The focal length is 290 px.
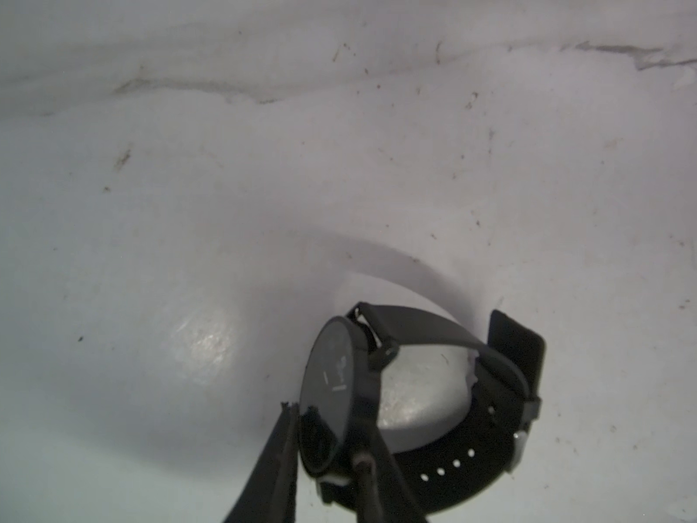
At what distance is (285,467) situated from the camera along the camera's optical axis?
7.0 cm

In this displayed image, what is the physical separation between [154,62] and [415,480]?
0.153 metres

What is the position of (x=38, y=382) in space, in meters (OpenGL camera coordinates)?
(-0.102, -0.037, -0.090)

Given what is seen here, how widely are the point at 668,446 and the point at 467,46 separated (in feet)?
0.557

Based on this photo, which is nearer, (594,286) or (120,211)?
(120,211)

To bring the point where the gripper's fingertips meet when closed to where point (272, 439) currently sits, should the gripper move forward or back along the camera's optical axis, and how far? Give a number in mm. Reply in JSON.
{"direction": "back", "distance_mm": 18}

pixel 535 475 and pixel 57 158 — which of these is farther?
pixel 535 475

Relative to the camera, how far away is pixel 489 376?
0.346ft

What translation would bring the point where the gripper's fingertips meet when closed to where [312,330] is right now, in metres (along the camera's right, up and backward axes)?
(-0.006, 0.027, -0.007)

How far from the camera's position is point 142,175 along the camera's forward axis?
0.290ft

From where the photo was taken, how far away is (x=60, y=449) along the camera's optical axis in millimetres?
93

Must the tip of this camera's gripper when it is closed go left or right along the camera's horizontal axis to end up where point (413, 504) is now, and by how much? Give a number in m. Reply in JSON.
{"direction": "right", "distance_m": 0.020}

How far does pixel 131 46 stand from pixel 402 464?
0.156m

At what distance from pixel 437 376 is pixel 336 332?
0.048m

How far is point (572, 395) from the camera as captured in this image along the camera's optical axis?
0.122 meters

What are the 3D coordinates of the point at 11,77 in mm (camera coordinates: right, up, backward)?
(-100, 51, -80)

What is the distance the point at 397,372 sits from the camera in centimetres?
10.9

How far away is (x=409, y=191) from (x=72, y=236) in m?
0.110

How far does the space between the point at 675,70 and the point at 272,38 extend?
0.144 metres

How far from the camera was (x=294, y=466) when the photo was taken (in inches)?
3.35

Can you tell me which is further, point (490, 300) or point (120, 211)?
point (490, 300)

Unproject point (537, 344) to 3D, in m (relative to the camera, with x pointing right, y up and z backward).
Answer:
(0.056, -0.023, -0.092)

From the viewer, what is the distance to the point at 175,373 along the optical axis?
3.80 inches

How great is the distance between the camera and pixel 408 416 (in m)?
0.112

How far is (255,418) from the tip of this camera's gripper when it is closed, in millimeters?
28
